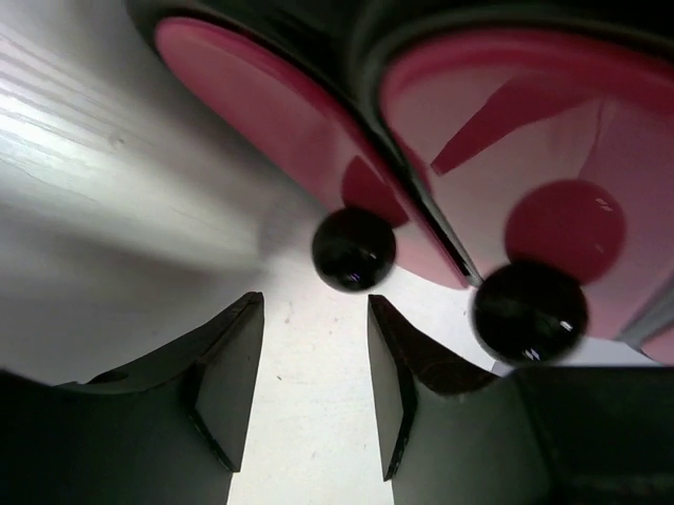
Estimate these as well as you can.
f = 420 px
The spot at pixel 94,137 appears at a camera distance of 10.0 cm.
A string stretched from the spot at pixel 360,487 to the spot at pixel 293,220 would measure 30.8 cm.
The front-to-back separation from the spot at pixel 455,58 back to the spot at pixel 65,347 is 6.1 cm.
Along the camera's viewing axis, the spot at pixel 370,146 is 8.8 cm out.
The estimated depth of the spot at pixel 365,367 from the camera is 28.6 cm.
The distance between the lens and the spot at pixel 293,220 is 17.1 cm.
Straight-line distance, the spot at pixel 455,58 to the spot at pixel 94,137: 8.8 cm.
